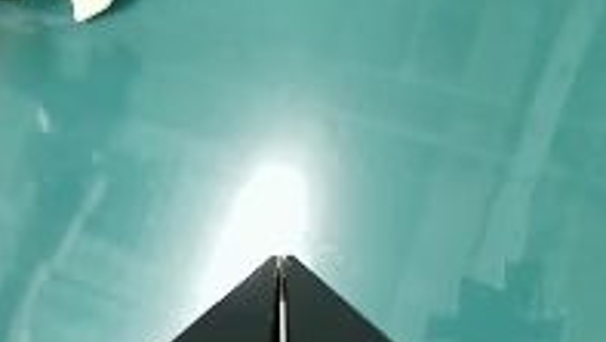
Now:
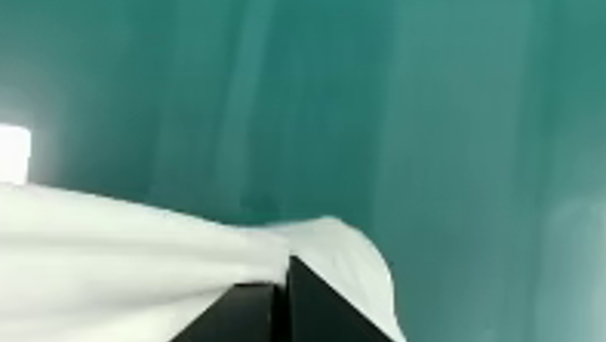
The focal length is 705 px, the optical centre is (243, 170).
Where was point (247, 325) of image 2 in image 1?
on the gripper
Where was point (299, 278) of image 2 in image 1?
on the gripper
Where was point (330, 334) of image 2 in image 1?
on the gripper
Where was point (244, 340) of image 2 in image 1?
on the gripper
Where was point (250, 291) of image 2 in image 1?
on the gripper
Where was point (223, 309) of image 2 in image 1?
on the gripper
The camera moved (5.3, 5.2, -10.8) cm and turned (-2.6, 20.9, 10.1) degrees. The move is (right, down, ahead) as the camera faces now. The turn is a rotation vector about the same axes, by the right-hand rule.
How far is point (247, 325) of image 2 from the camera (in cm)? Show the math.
Same point in image 1: it moves with the camera, so can't triangulate
Depth ≈ 12.7 cm
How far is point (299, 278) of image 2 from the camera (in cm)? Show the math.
Same point in image 1: it moves with the camera, so can't triangulate
Depth ≈ 15.3 cm
